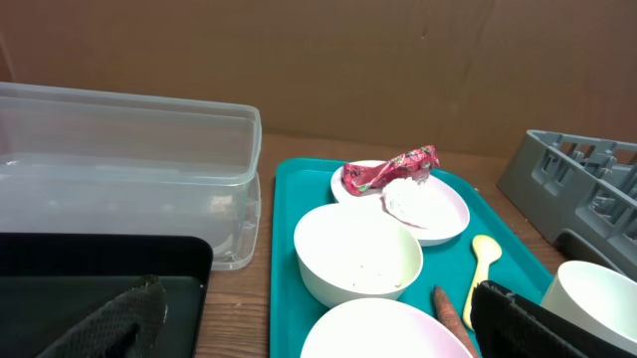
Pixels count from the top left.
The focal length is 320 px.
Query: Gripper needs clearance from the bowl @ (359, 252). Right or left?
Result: left
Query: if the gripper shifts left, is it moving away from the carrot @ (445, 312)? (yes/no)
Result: yes
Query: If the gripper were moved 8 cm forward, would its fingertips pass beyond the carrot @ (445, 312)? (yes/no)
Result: no
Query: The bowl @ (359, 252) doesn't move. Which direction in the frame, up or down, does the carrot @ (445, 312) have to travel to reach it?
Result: up
